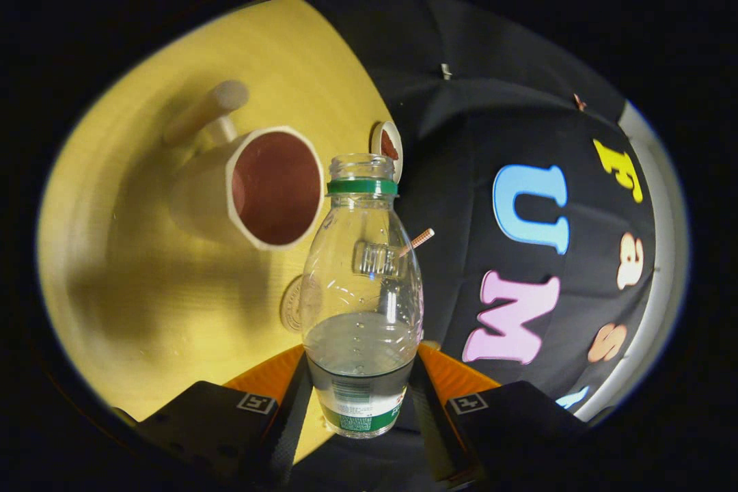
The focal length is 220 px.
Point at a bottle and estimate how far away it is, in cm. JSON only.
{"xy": [360, 308], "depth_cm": 9.0}
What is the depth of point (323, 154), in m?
0.30
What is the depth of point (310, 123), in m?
0.27
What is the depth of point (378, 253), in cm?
9.0
